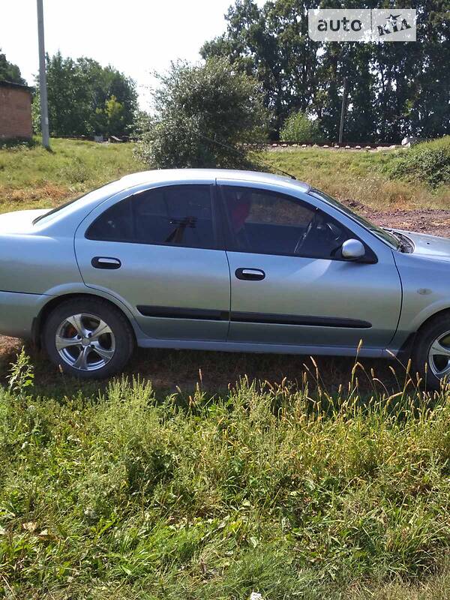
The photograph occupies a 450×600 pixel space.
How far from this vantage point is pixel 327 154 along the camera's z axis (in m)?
25.3

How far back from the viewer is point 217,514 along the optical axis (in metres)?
2.74

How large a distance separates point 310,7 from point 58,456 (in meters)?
68.5

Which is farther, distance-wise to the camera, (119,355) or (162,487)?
(119,355)

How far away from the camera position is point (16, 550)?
7.82ft

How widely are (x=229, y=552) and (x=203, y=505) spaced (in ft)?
1.11

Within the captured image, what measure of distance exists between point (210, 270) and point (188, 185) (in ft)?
2.55

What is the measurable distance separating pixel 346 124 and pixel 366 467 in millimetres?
60578

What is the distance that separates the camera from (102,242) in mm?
4047

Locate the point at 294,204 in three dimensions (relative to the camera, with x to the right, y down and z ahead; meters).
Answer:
(0.58, -0.80, 4.18)

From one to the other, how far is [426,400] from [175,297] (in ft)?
6.76

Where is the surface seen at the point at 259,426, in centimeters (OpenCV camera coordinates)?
(22, 79, 312)

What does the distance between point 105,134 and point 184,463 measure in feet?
216

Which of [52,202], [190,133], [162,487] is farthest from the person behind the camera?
[190,133]

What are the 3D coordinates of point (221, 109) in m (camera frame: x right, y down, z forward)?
(-0.11, -6.47, 16.92)

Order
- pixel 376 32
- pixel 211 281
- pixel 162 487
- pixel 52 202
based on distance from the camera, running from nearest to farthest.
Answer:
pixel 162 487
pixel 211 281
pixel 52 202
pixel 376 32

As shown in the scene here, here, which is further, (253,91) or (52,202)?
(253,91)

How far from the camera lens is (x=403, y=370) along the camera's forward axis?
4574 millimetres

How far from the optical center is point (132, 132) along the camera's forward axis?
17844mm

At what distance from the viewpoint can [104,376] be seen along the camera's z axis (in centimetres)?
414

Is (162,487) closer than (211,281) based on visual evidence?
Yes

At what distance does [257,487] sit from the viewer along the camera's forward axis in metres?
2.87

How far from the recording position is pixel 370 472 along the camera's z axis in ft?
9.79
